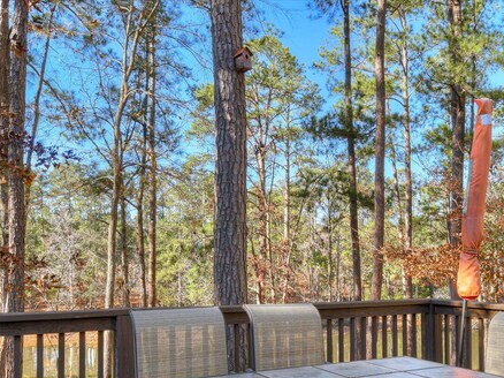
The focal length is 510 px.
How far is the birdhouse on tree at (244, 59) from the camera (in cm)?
461.3
